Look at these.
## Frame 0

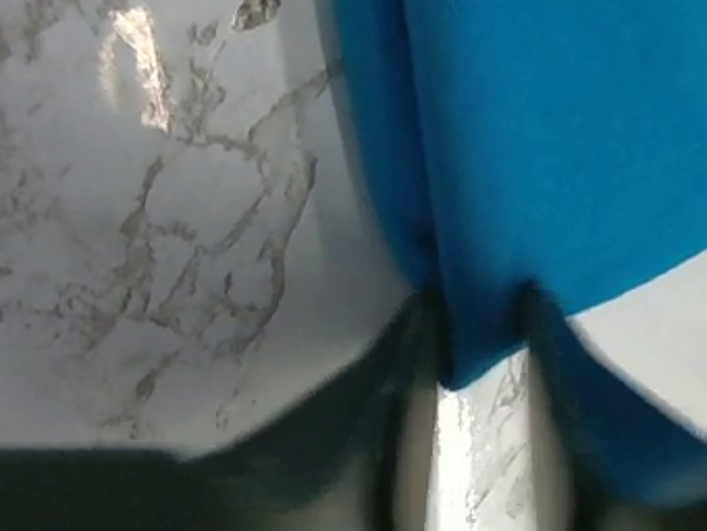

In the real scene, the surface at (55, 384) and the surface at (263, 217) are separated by 3.7 cm, point to point.
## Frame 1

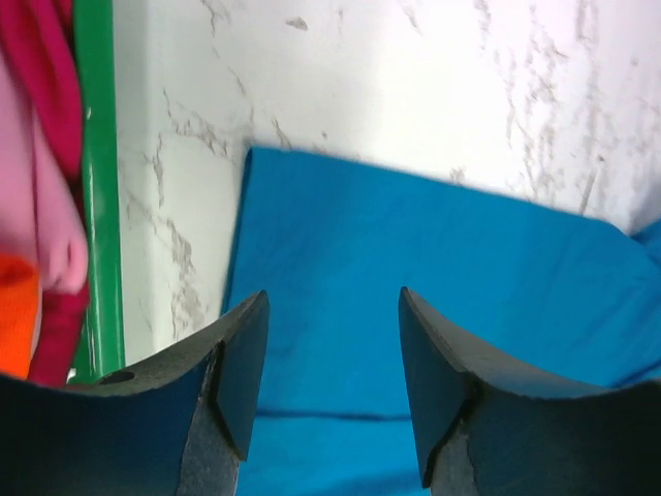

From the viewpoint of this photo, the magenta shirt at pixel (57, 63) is 12.9 cm away.
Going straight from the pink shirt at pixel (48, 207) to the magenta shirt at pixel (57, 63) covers 4.8 cm.
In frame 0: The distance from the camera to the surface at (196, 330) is 13.1 cm.
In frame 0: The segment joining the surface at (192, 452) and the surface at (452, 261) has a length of 5.3 cm.
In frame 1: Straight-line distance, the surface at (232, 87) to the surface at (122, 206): 8.6 cm.
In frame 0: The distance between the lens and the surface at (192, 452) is 14.1 cm.
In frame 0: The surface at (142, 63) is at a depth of 11.3 cm.
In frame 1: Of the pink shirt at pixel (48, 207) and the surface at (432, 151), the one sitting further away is the surface at (432, 151).
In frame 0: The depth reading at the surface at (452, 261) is 14.1 cm.
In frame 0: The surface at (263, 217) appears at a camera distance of 13.0 cm.
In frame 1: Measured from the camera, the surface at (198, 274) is 23.8 cm away.
